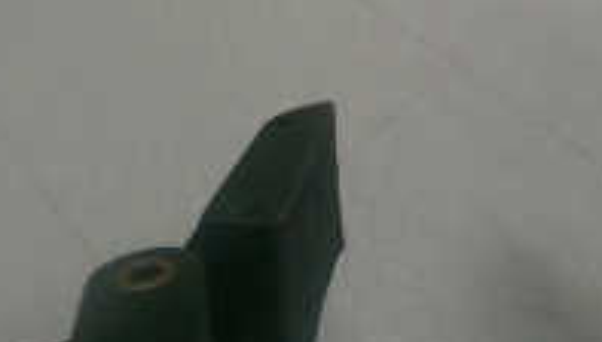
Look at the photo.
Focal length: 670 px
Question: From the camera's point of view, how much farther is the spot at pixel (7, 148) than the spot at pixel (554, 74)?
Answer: 26 mm.

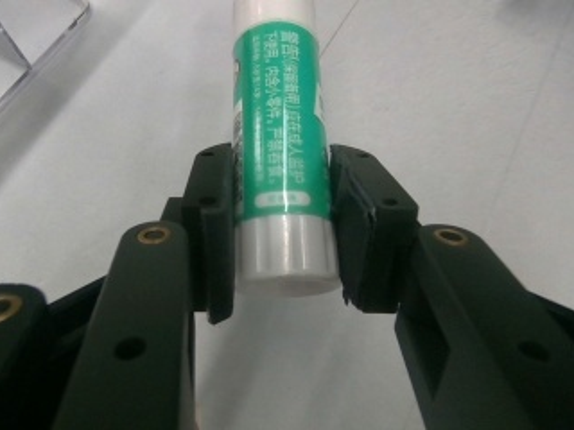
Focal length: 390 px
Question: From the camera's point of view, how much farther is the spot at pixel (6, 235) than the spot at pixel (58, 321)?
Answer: 66 mm.

